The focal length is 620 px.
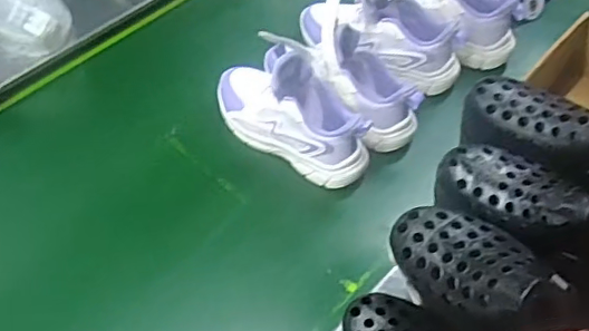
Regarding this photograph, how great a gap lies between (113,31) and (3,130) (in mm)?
232

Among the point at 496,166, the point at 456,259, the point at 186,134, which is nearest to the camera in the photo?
the point at 456,259

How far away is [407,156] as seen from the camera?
0.836 metres

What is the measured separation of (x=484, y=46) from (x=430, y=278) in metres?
0.524

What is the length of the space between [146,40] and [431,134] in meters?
0.443

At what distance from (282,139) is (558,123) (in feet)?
1.098

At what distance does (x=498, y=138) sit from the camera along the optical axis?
23.96 inches

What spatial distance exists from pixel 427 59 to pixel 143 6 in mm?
456

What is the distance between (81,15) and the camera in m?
0.947

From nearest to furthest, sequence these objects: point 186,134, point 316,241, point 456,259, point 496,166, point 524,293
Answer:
1. point 524,293
2. point 456,259
3. point 496,166
4. point 316,241
5. point 186,134

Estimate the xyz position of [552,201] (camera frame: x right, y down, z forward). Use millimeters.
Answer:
(212, 29, 514)

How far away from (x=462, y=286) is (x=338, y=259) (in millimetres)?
279

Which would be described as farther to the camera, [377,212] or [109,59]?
[109,59]

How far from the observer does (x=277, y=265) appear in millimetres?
729

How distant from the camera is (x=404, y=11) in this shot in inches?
34.62

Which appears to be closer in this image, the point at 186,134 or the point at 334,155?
the point at 334,155

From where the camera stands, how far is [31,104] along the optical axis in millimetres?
859

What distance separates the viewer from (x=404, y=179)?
31.66 inches

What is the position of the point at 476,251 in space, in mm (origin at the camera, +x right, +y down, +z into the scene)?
(139, 66, 477)

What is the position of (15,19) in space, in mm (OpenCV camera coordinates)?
(-388, -203, 867)

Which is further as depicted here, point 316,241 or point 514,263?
point 316,241

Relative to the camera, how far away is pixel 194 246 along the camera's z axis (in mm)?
737

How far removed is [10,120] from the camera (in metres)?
0.834
